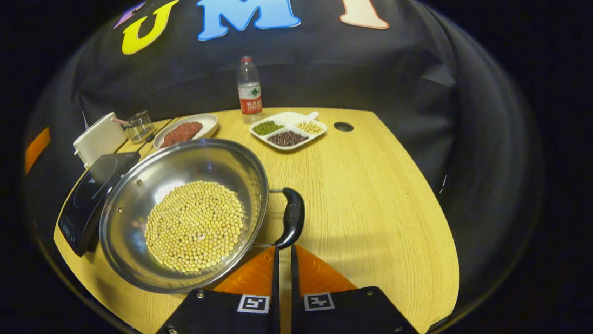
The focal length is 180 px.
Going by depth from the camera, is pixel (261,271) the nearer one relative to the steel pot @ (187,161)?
Yes.
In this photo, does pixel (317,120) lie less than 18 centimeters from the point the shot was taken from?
No.
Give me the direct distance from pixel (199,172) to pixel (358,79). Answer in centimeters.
Around 54.4 centimeters, point to point.
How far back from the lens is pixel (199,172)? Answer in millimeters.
Approximately 270 millimeters.
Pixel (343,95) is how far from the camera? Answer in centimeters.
Maybe 52.0 centimeters.
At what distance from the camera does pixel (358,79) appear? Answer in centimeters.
About 47.5 centimeters from the camera.
